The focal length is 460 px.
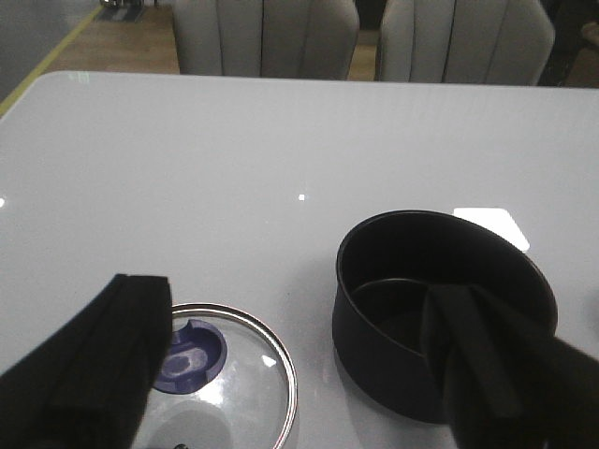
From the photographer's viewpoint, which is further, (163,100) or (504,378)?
(163,100)

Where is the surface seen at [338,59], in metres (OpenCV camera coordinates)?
(0.102, -0.386, 1.229)

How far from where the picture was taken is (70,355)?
77 millimetres

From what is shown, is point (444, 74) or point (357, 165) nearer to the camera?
point (357, 165)

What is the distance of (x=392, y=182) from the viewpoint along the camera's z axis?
0.627 metres

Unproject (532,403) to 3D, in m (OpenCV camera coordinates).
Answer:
(0.038, 0.033, 0.076)

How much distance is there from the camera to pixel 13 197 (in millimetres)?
541

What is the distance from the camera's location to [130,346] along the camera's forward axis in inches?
3.19

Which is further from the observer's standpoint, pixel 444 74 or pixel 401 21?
pixel 444 74

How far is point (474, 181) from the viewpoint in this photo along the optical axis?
2.121ft

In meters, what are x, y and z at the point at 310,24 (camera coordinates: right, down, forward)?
(0.027, -0.480, 1.236)

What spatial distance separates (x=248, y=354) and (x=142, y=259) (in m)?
0.162

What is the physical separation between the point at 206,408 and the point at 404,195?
366mm

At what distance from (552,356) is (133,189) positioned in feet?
1.825

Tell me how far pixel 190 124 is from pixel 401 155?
12.81 inches

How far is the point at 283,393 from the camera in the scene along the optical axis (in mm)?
373

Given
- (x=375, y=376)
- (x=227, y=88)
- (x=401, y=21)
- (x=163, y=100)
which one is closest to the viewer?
(x=375, y=376)

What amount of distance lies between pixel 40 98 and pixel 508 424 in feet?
2.679

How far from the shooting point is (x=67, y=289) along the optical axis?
44.1cm

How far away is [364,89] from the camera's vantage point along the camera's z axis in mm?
867

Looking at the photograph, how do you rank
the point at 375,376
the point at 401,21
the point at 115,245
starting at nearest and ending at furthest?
the point at 375,376, the point at 115,245, the point at 401,21

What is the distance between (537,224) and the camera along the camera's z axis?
577 millimetres

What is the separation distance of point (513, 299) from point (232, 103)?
549 mm
